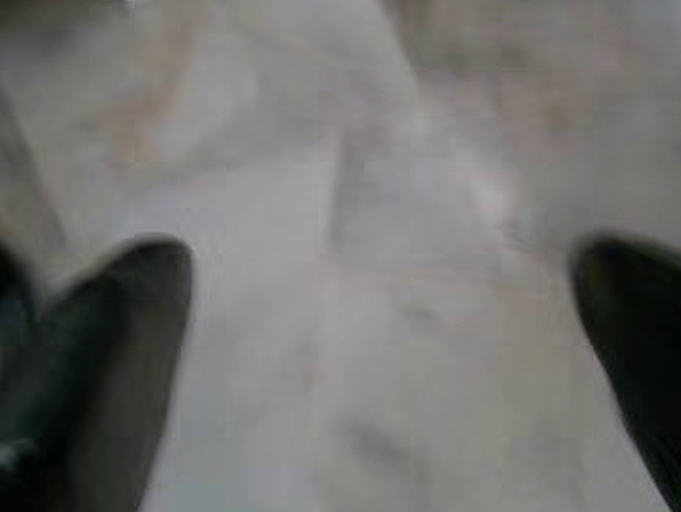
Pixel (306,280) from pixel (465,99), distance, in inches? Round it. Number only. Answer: 13
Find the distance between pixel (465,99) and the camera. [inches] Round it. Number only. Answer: 32
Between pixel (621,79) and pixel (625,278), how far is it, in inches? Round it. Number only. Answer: 34
